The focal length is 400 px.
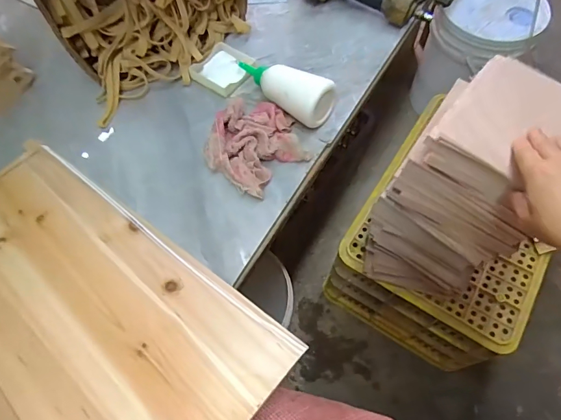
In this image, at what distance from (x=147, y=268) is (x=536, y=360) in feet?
3.39

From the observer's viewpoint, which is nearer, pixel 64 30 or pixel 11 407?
pixel 11 407

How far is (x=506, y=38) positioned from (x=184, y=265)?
1.09m

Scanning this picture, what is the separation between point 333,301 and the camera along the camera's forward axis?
111.2cm

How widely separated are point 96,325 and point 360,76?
0.49 m

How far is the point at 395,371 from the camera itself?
3.432ft

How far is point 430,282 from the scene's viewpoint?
0.76m

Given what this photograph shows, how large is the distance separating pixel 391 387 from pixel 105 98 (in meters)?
0.94

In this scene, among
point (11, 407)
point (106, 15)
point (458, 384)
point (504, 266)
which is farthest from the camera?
point (458, 384)

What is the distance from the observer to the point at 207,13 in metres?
0.60

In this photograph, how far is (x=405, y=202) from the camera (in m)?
0.62

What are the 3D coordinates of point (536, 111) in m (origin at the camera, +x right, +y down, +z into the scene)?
(0.316, -0.122, 0.491)

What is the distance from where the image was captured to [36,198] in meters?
0.48

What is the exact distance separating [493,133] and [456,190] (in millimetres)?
87

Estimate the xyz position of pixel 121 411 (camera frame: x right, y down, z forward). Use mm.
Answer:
(-152, 193, 380)

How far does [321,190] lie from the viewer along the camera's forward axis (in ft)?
3.69

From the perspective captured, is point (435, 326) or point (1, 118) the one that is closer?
point (1, 118)

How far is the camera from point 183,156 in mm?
536

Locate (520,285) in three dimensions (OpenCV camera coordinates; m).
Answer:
(0.512, 0.162, 0.850)

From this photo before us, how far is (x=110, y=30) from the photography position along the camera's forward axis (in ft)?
1.81

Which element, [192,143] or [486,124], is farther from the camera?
[192,143]

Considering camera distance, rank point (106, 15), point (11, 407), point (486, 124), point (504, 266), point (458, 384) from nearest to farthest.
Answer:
point (11, 407)
point (486, 124)
point (106, 15)
point (504, 266)
point (458, 384)

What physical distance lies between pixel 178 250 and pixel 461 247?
420 millimetres
